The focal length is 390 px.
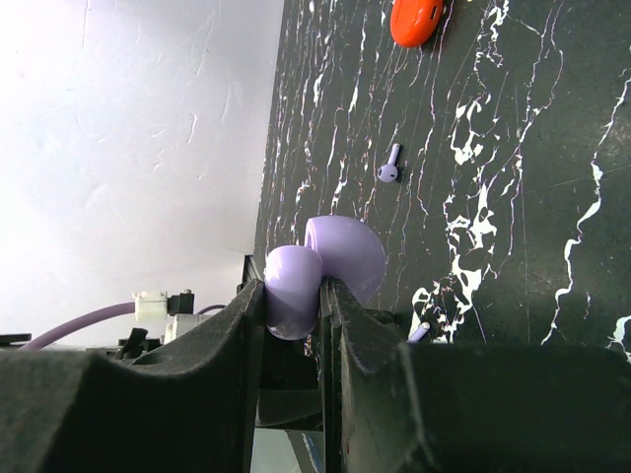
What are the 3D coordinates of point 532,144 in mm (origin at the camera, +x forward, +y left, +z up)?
(204, -115, 51)

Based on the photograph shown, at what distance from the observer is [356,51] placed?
0.411 m

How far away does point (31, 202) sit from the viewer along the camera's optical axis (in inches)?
27.93

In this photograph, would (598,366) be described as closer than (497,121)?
Yes

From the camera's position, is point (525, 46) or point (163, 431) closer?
point (163, 431)

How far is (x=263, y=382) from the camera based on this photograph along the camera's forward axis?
0.271 m

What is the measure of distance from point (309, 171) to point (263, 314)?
0.421 m

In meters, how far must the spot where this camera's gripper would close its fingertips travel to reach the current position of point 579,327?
0.134

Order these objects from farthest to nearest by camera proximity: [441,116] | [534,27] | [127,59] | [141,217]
[141,217] > [127,59] > [441,116] > [534,27]

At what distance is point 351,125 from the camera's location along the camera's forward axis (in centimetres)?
41.5

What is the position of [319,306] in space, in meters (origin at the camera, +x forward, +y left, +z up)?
(0.140, -0.001, -0.024)

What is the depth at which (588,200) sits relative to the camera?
6.93 inches

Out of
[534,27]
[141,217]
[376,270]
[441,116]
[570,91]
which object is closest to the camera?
[376,270]

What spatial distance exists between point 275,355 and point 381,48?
11.41 inches

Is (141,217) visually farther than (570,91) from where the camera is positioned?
Yes

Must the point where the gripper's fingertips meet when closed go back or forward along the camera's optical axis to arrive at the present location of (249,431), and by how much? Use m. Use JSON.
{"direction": "back", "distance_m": 0.048}

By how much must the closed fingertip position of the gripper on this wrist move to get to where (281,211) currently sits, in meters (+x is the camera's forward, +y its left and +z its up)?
(0.507, 0.050, 0.065)

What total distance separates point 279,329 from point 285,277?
0.065ft

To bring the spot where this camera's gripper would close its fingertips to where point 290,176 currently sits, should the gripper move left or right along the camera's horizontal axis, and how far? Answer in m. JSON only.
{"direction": "left", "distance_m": 0.033}

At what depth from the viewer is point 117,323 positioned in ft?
2.635

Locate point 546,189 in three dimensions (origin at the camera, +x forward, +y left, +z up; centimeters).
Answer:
(19.6, -11.7, 2.6)

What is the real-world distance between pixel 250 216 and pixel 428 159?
23.75 inches

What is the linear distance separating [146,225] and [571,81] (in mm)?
765

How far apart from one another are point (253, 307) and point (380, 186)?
0.869 ft

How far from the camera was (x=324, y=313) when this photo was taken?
0.119 metres

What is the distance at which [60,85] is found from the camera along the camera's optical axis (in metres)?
0.663

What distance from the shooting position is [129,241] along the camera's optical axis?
0.790 meters
